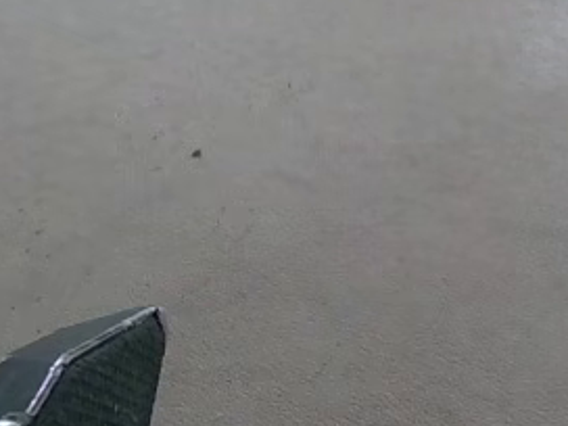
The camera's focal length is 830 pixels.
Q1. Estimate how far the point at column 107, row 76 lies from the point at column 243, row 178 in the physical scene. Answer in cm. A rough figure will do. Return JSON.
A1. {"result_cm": 5}

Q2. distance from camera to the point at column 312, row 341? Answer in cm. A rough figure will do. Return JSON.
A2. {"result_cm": 12}

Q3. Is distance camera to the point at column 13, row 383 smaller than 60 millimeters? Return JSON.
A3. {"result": false}

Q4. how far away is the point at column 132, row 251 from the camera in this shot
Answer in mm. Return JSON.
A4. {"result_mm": 138}

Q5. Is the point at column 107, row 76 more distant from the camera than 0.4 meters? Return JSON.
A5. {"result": false}

